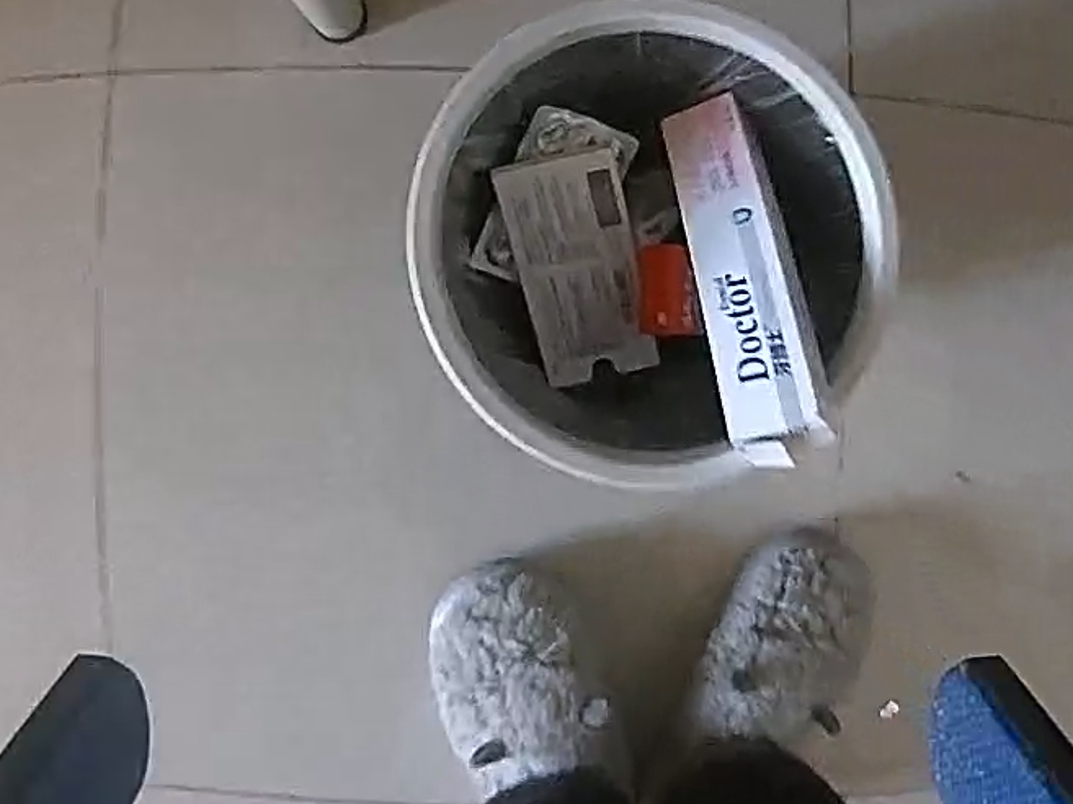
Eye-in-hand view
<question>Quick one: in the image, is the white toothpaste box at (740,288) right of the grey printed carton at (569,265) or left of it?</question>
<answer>Right</answer>
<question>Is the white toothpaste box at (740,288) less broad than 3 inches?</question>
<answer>Yep</answer>
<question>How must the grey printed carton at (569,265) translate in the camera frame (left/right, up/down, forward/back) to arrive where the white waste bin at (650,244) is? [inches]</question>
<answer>Right by 1.9 inches, then up by 0.5 inches, then forward by 0.0 inches</answer>
